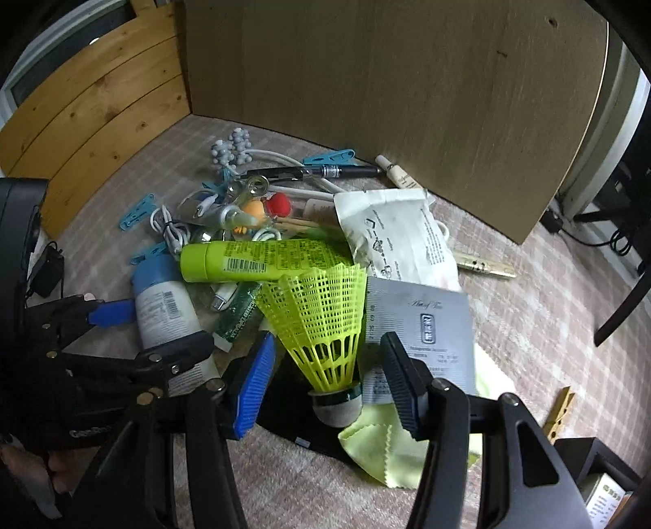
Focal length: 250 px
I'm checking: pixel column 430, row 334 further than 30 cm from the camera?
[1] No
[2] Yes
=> 1
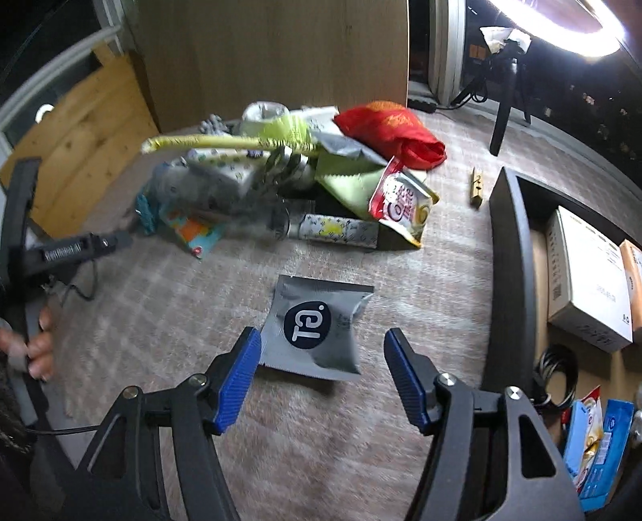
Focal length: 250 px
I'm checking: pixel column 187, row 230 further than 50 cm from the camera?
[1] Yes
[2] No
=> 2
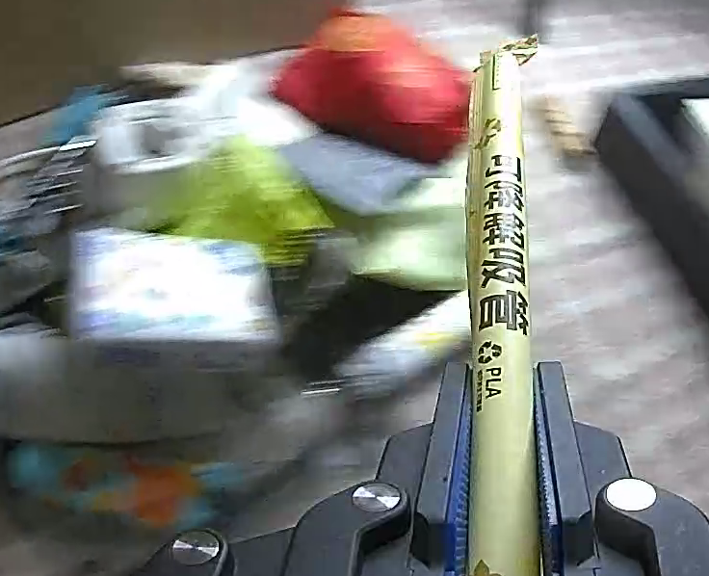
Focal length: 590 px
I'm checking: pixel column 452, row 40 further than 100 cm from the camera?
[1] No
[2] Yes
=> 1
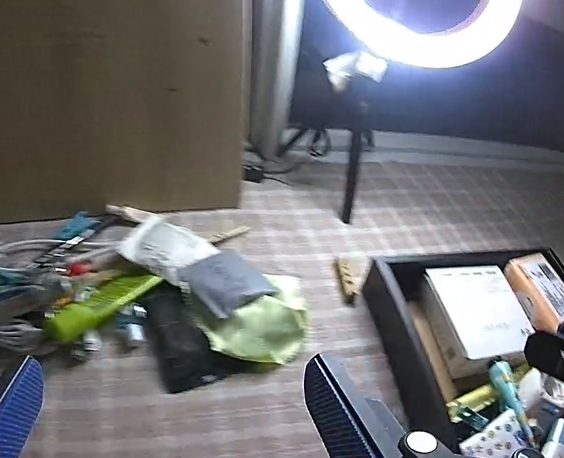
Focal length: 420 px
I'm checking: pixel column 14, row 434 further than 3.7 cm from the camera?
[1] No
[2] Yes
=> 2
